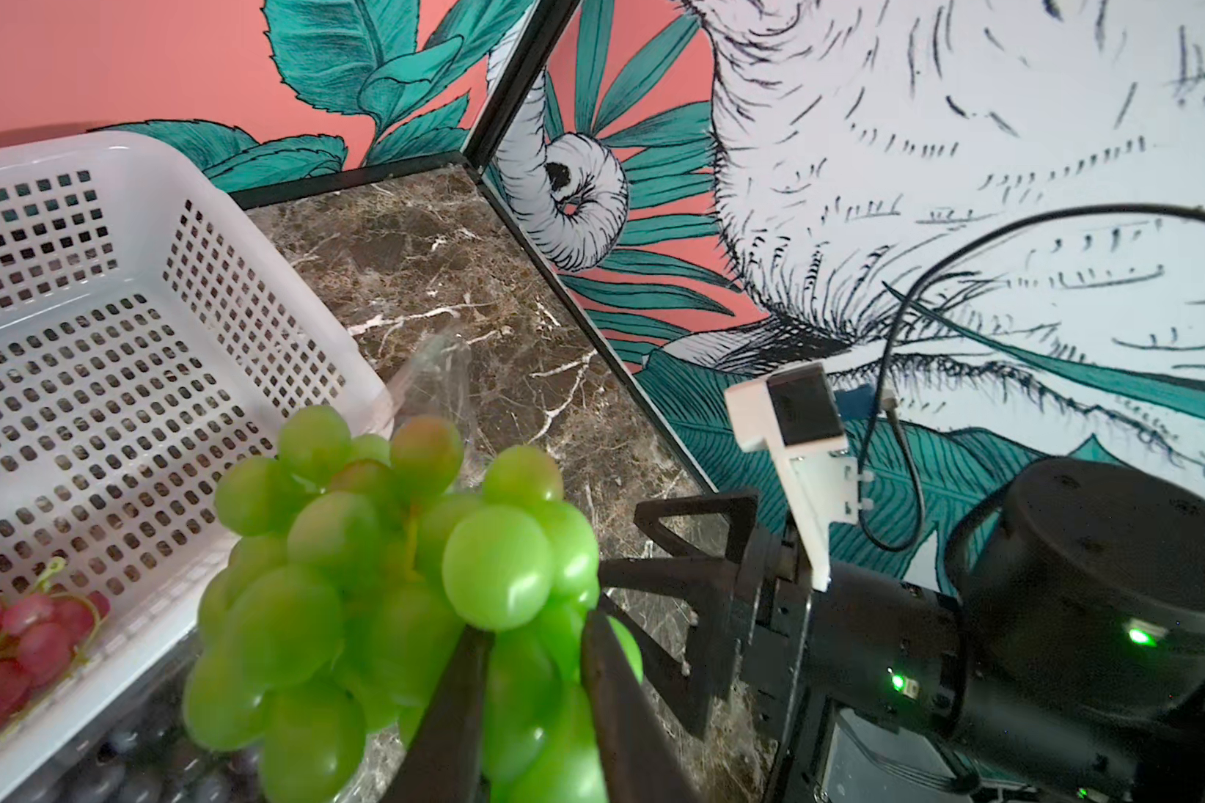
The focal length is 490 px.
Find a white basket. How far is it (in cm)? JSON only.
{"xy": [89, 341], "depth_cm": 35.0}
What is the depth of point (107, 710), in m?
0.233
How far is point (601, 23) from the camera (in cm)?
56.3
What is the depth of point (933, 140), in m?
0.423
